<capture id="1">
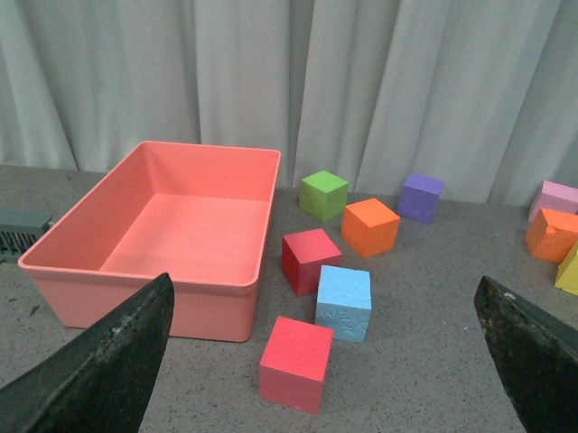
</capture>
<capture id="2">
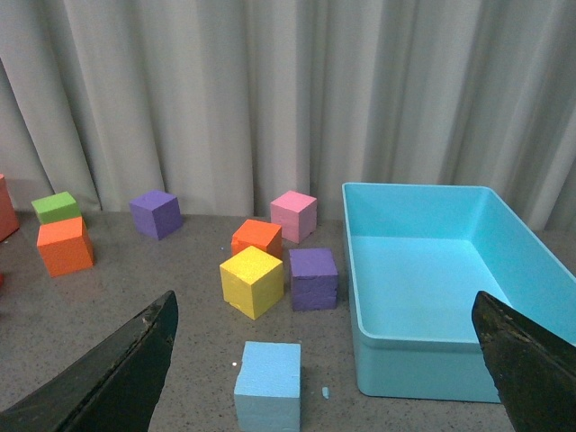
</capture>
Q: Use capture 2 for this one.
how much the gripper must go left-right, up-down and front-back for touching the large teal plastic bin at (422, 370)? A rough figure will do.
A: Roughly 5 inches to the right, 9 inches down and 6 inches forward.
